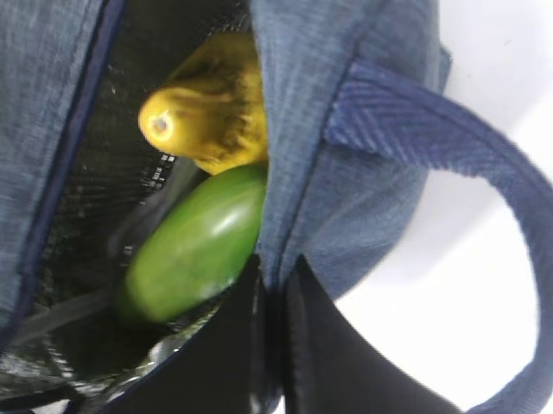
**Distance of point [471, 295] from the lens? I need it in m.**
0.232 metres

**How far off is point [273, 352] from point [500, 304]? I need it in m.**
0.173 metres

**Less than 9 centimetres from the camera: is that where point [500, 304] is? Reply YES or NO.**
NO

